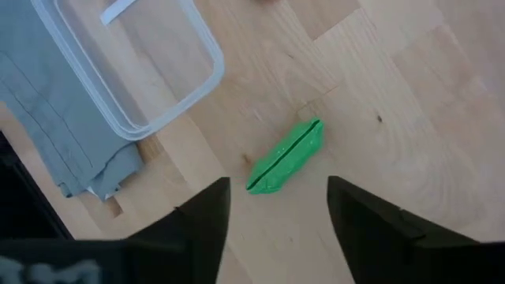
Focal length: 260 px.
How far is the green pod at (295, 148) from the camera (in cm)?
23.2
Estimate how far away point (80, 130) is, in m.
0.286
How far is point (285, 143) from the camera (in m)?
0.226
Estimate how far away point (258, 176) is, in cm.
23.3
